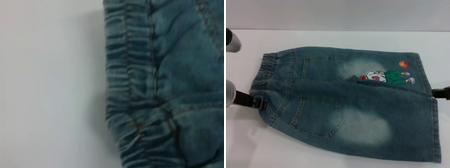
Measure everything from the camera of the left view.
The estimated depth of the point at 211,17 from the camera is 308 millimeters.
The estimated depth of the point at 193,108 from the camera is 261 millimeters.
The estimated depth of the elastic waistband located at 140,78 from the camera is 284 millimeters.
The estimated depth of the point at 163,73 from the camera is 285 millimeters.
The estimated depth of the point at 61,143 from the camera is 268 millimeters.
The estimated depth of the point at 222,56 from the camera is 286 millimeters.
